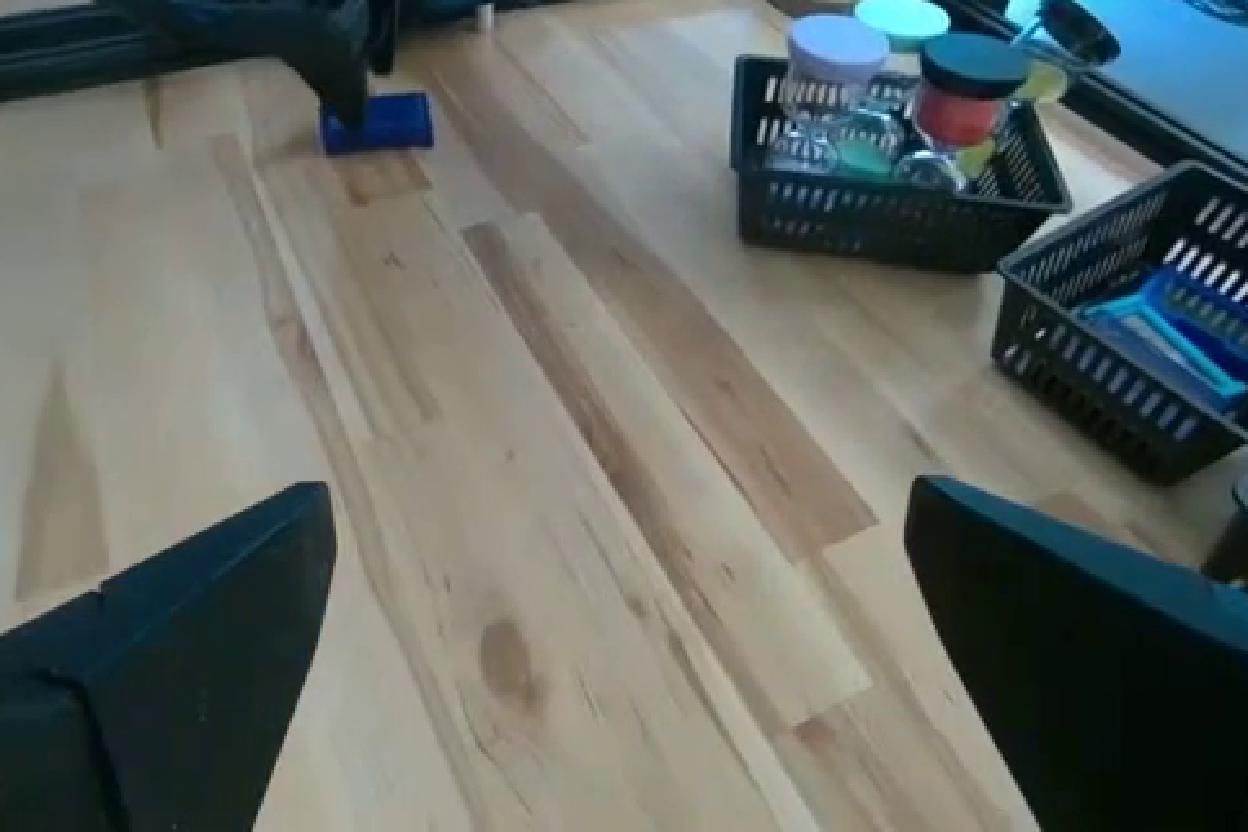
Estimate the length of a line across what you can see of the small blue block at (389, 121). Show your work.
True size ≈ 6.2 cm
Endpoints: (320, 128), (431, 118)
Apparent size = √((431 − 320)² + (128 − 118)²) = 111 px
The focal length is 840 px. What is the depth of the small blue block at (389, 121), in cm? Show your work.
Distance from the camera = focal length × true size / apparent size = 840 × 6.2 / 111 = 46.9 cm
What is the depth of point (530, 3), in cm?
60.7
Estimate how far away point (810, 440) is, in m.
0.350
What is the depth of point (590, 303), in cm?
40.2
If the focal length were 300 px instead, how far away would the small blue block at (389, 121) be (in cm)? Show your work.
Distance from the camera = focal length × true size / apparent size = 300 × 6.2 / 111 = 16.8 cm
